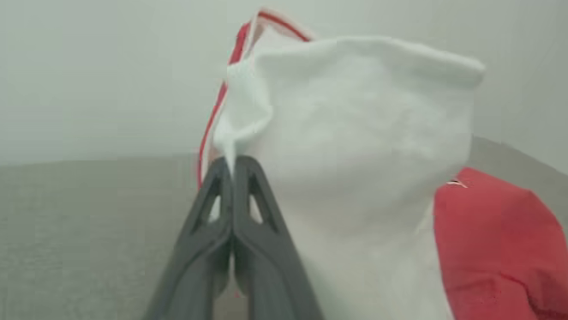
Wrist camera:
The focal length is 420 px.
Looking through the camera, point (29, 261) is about 24.7 centimetres away.
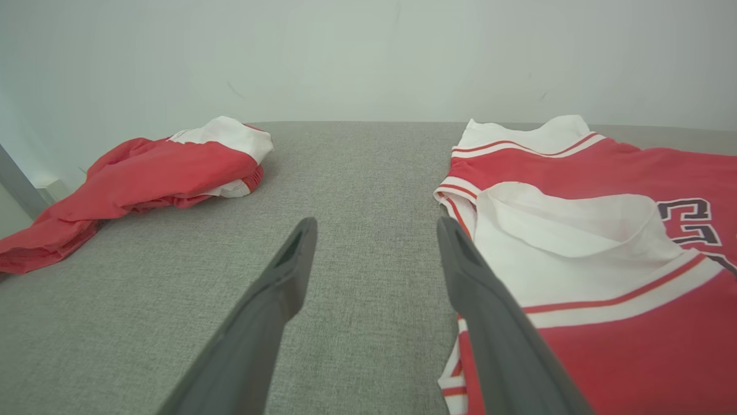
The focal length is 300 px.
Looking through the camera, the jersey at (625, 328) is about 14.8 centimetres away.
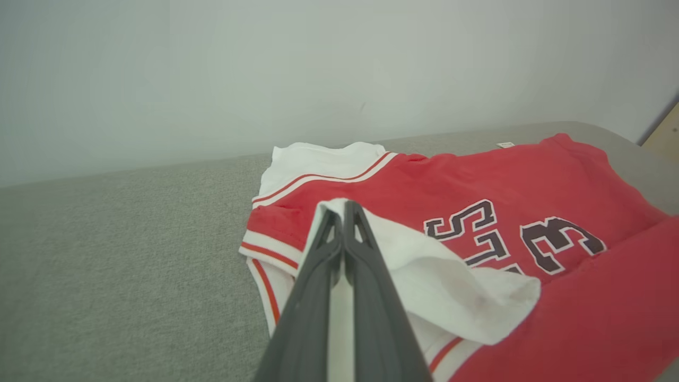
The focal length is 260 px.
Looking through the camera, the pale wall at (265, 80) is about 37.9 centimetres away.
